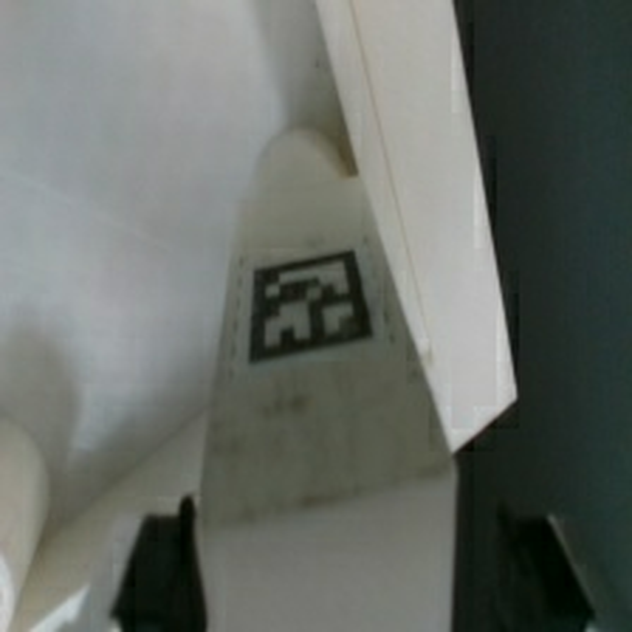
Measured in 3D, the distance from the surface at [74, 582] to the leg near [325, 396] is 0.110 meters.
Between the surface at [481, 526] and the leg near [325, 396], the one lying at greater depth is the surface at [481, 526].
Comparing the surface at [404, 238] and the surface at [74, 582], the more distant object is the surface at [74, 582].
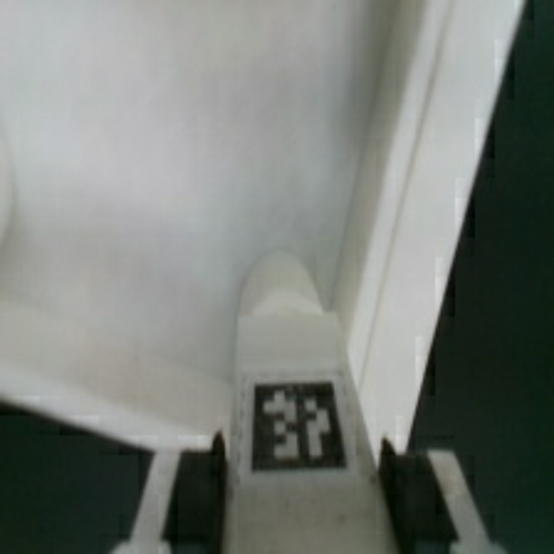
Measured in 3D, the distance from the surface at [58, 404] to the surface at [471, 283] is 0.160 meters.
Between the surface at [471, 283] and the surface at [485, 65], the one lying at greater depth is the surface at [471, 283].
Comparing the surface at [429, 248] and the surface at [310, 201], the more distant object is the surface at [310, 201].
